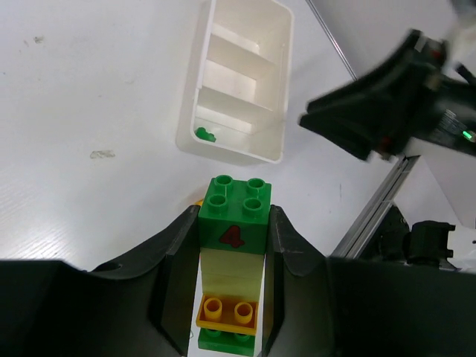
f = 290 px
Q: What's the actual width across the green brick located at 233,215?
A: Approximately 3.1 centimetres
Q: Estimate the distance between the camera and the green brick located at 233,215.
A: Approximately 13.0 centimetres
